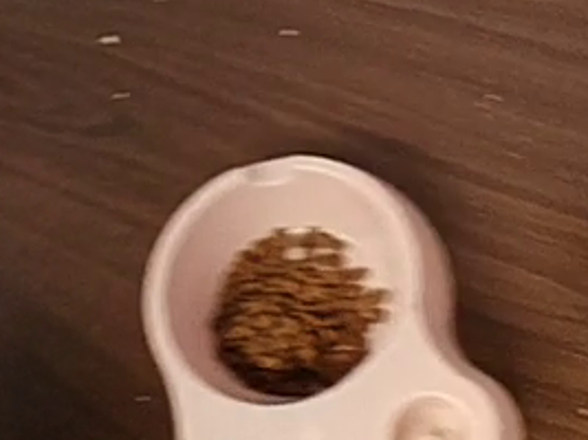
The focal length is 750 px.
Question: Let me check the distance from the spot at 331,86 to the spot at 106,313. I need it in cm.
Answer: 19.5 centimetres

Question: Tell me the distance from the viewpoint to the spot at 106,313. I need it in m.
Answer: 0.436 metres

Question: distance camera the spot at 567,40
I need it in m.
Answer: 0.429 metres

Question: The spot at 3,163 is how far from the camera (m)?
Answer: 0.506 metres

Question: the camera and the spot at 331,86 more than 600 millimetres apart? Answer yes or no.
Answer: no

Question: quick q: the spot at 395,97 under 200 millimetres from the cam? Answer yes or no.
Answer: no

